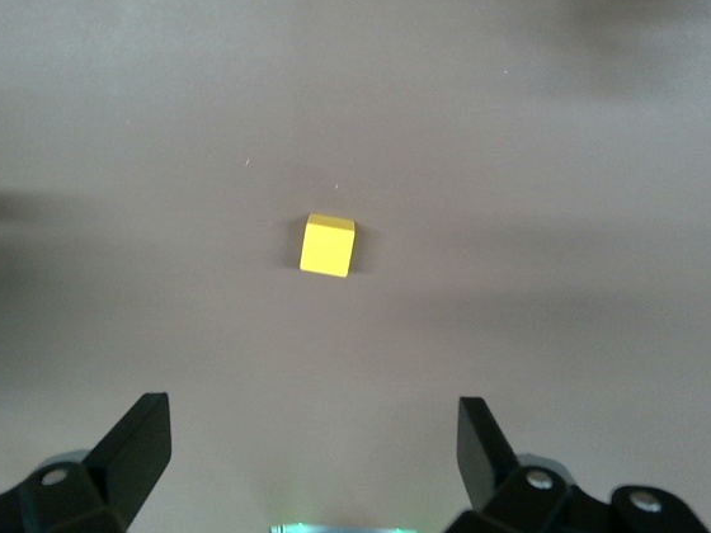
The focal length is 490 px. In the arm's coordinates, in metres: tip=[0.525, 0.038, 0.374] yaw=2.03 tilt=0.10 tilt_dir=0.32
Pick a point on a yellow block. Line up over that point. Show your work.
Yellow block: at (329, 235)
Going straight down, the gripper lands at: (342, 210)
Offset right in the picture: about -0.012 m
Offset up in the picture: about -0.016 m
Picture right, in the arm's axes = (cos(yaw), sin(yaw)) = (cos(2.03), sin(2.03)) = (-0.443, 0.896)
Picture up, in the arm's axes = (-sin(yaw), cos(yaw)) = (-0.896, -0.443)
Move = offset right * picture right + offset up * picture up = -0.012 * (-0.443, 0.896) + (-0.016) * (-0.896, -0.443) = (0.020, -0.004) m
Target = tip + move = (0.525, 0.038) + (0.020, -0.004) = (0.545, 0.034) m
Distance to move = sqrt(0.020^2 + (-0.004)^2) = 0.02040 m
Lined up before the move (within 0.02 m)? 0.02040 >= 0.02, so no
